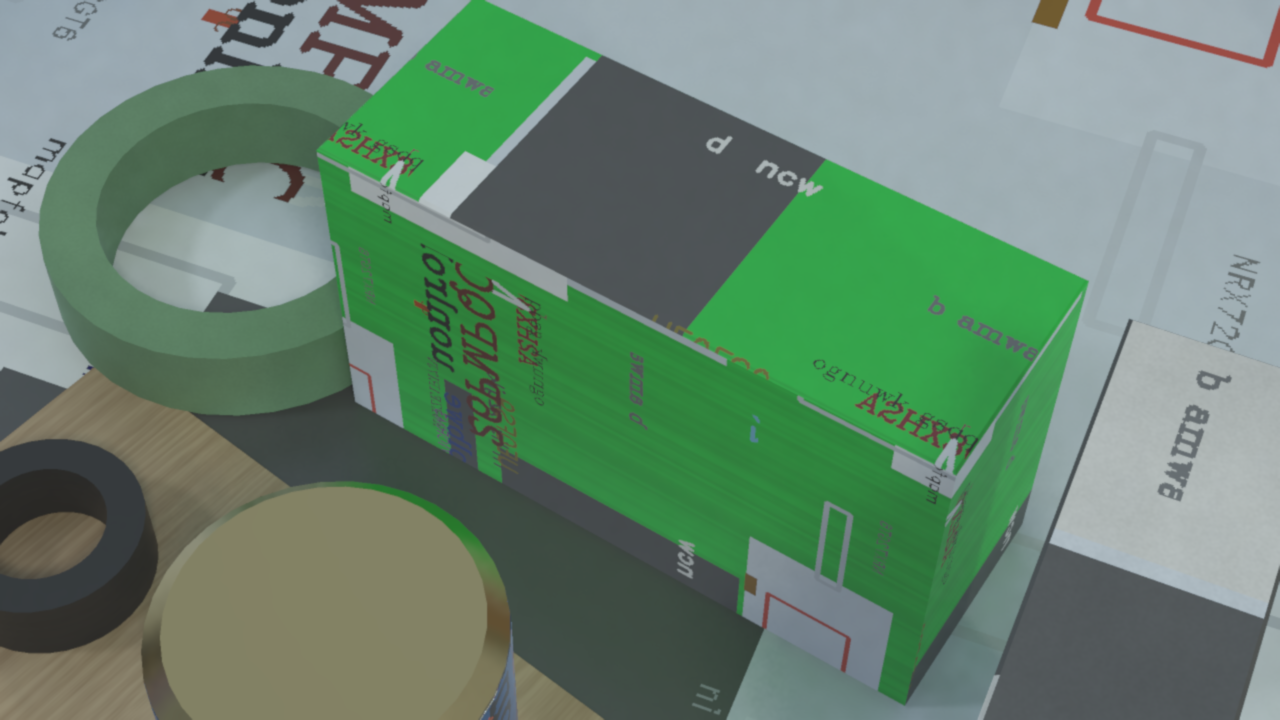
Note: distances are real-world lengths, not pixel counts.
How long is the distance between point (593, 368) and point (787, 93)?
0.182 meters

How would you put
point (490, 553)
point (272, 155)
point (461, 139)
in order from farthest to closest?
1. point (272, 155)
2. point (490, 553)
3. point (461, 139)

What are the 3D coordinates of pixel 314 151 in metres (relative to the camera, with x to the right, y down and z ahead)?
(-0.093, -0.059, 0.606)

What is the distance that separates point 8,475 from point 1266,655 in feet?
1.020

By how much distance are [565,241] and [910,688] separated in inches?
5.35

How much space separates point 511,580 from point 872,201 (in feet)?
0.439

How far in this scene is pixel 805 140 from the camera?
0.625 m

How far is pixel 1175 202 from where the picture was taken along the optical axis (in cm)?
61.1

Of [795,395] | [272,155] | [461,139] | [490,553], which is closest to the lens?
[795,395]

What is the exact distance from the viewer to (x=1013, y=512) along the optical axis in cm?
52.0

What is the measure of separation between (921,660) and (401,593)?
0.162 m

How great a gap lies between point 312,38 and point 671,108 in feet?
0.627

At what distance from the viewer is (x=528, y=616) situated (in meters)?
0.523

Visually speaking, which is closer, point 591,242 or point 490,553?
point 591,242

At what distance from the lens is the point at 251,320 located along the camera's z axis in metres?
0.548

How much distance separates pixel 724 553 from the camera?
50.7 centimetres

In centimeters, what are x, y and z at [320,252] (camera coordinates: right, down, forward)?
(-8.9, -3.0, 59.6)

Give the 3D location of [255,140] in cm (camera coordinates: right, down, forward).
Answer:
(-11.0, -6.3, 60.8)

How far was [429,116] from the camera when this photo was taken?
0.493 m

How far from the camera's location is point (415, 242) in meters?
0.490

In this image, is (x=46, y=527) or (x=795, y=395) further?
(x=46, y=527)

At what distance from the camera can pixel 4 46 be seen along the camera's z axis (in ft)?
2.116
